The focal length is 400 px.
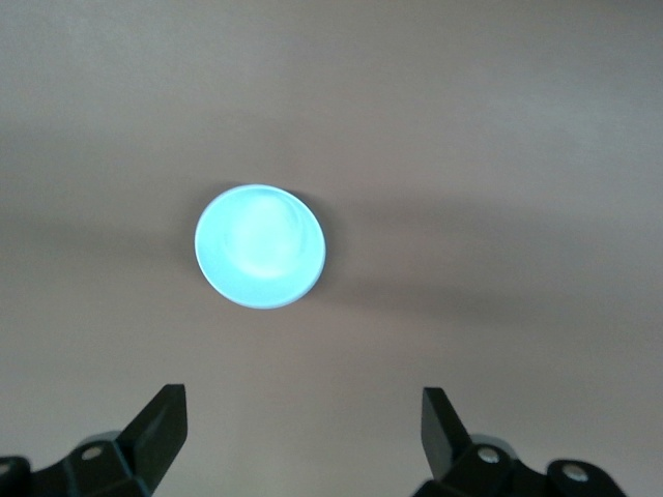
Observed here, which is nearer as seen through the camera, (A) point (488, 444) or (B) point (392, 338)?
(A) point (488, 444)

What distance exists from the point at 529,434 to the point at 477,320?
18.0cm

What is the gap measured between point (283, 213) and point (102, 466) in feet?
1.04

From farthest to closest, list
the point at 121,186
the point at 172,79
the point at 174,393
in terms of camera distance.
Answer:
the point at 121,186 → the point at 172,79 → the point at 174,393

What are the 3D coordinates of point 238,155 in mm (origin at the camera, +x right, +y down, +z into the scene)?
(-92, -91, 387)

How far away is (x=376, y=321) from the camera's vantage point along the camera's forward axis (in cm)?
44.4

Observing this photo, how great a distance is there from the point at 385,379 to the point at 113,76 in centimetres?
41.7

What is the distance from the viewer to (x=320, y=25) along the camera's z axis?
353 millimetres

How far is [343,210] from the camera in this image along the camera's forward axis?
407 millimetres

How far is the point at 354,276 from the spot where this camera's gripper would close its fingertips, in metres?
0.27

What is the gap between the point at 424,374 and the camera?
18.33 inches

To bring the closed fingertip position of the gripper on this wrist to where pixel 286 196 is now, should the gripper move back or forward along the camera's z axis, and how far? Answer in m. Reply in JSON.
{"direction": "forward", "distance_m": 0.204}

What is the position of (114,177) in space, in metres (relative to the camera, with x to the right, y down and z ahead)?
(-0.214, -0.071, 0.387)

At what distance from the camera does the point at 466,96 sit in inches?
14.82

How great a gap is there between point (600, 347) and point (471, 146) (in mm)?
286

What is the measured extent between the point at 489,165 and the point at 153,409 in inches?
14.51

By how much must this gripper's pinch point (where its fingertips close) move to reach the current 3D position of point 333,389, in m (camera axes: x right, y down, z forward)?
(0.010, 0.104, 0.304)

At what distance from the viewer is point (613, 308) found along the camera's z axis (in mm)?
448

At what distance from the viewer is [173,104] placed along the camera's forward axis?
0.37 meters

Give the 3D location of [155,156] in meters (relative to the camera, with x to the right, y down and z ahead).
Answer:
(-0.171, -0.090, 0.383)

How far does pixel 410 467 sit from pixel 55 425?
17.09 inches

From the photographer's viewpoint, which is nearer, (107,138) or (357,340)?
(107,138)

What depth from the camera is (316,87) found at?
370 mm

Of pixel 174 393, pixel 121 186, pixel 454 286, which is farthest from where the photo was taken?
pixel 454 286

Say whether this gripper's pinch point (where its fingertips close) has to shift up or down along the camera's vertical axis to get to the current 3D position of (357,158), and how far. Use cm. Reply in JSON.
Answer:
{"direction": "up", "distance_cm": 14.9}

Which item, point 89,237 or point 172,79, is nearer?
point 172,79

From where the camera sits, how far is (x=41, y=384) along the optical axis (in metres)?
0.45
